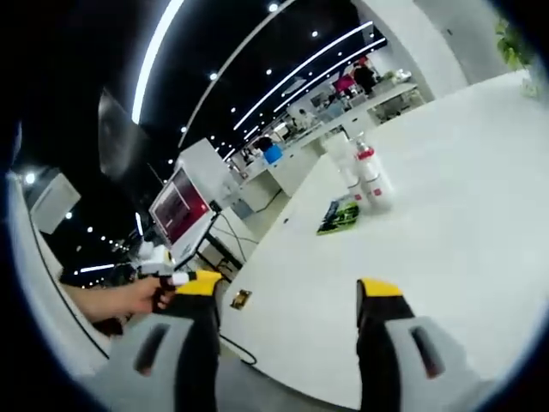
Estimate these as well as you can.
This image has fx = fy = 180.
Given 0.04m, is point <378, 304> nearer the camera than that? no
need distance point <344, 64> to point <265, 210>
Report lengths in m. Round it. 5.2
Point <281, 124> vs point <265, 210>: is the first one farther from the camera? yes
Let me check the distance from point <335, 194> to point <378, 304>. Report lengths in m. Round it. 0.5
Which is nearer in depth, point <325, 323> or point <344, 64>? point <325, 323>
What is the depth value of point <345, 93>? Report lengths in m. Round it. 4.0
